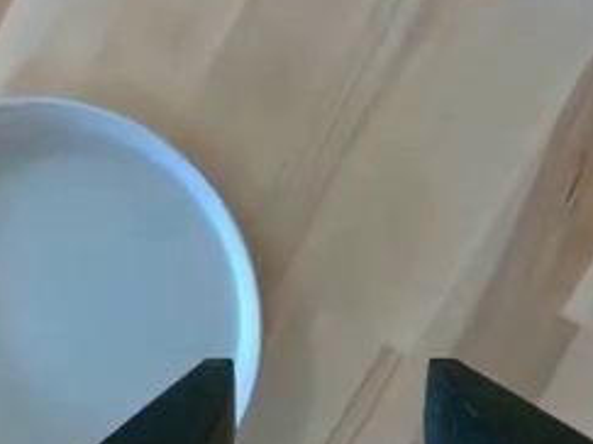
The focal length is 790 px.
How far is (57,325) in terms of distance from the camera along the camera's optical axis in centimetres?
34.3

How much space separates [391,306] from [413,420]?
51mm

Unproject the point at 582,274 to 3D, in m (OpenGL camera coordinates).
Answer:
(0.119, -0.022, -0.333)

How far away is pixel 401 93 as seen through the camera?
1.091 ft

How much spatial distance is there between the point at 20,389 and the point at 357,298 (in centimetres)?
15.5

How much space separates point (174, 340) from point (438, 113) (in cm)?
14.7

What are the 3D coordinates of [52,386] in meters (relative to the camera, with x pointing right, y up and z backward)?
(-0.109, -0.073, -0.344)

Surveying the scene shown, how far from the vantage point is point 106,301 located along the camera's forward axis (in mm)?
341

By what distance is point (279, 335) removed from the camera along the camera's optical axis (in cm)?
34.0

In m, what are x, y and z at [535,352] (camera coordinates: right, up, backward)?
(0.101, -0.055, -0.335)

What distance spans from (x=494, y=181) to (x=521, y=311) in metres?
0.056

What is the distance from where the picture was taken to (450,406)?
0.092 m

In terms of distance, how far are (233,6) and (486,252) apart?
0.148 m

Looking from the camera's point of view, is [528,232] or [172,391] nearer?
[172,391]

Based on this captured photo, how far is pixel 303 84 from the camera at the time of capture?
334 mm

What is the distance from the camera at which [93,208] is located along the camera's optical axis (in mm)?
340

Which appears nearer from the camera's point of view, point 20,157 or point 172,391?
point 172,391

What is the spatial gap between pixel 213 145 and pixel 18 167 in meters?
0.086

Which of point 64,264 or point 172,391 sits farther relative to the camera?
point 64,264

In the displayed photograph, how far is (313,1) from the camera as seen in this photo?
1.089ft

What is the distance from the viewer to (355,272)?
33.7cm
